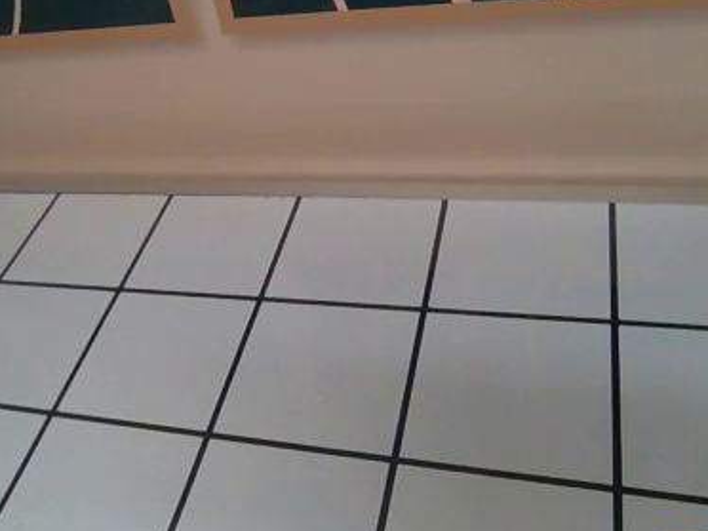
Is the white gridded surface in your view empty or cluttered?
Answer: Empty, nothing on it
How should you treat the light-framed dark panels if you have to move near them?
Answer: Move slowly and avoid bumping or scratching the frames and panels.
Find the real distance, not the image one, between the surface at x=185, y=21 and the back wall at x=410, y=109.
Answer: 16 cm
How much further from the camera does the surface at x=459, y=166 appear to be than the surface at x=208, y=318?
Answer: 8 cm
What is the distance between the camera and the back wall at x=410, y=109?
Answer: 52 cm
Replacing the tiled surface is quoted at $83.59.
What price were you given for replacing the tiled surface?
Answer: $83.59
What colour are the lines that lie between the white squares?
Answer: Black
